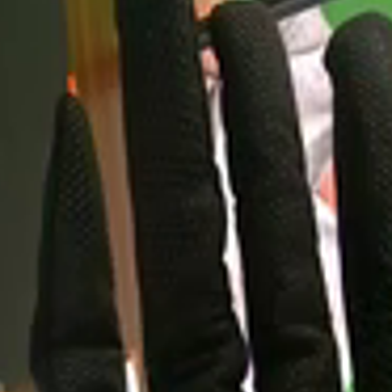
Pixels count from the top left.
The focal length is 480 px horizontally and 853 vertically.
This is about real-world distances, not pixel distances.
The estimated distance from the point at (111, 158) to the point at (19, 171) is 155 mm.
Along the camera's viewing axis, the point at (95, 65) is 433 mm out.
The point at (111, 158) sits 448 mm from the camera.
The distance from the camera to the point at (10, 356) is 262 mm.
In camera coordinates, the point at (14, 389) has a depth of 261 mm.
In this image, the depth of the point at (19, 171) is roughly 296 mm.
